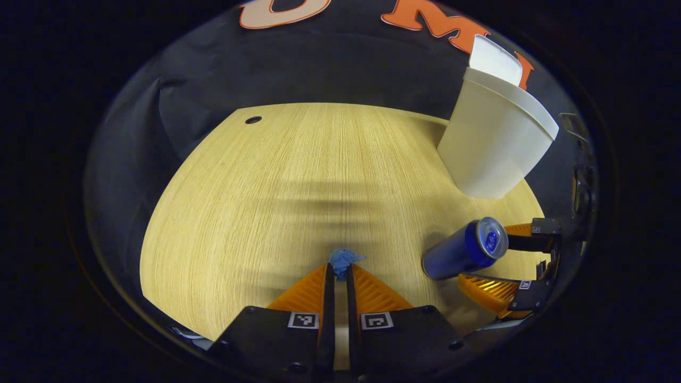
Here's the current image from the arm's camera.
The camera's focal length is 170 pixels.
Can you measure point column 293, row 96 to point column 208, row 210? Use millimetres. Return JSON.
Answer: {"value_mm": 508}
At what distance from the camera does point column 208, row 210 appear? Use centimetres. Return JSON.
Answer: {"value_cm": 20.9}
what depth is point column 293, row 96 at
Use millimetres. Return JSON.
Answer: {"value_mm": 489}
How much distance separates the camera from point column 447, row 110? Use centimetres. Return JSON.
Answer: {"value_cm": 52.0}
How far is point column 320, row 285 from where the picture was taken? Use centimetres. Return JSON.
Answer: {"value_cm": 9.5}
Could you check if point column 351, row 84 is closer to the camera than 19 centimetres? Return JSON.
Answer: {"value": false}
